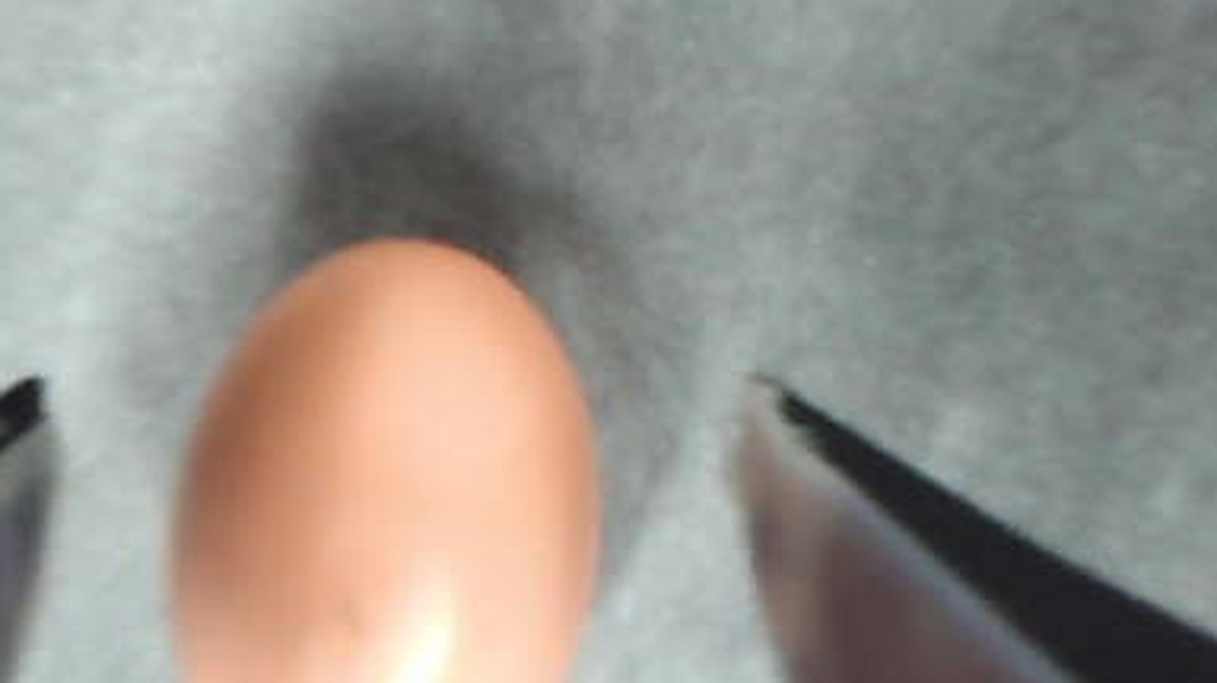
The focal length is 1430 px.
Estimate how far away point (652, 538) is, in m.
0.167
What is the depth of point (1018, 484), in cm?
16.3
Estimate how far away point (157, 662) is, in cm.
17.2
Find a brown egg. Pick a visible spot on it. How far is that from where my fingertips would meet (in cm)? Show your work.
Where the fingertips would meet: at (399, 414), depth ≈ 13.4 cm
Brown egg: at (386, 547), depth ≈ 12.9 cm
Ahead = object depth - fingertip depth = 12.9 - 13.4 = -0.5 cm
Right of the fingertips ≈ -0.1 cm
Down from the fingertips ≈ 1.1 cm
Straight-line distance = √(ahead² + right² + down²) = √((-0.5)² + (-0.1)² + 1.1²) = 1.2 cm
